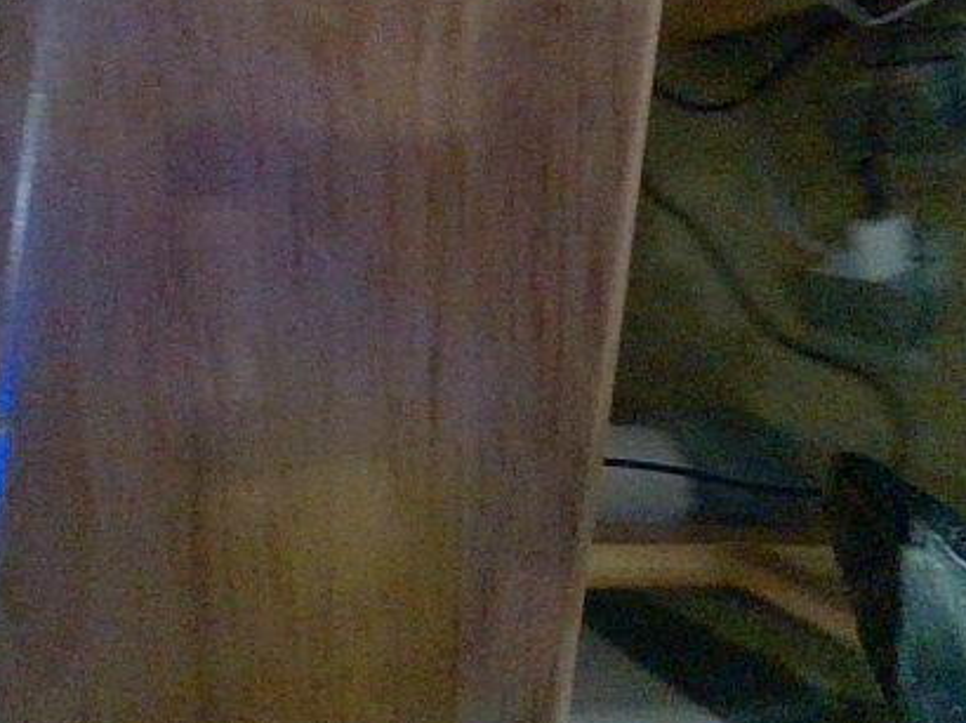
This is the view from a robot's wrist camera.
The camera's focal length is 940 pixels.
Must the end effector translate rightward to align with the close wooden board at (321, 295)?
no
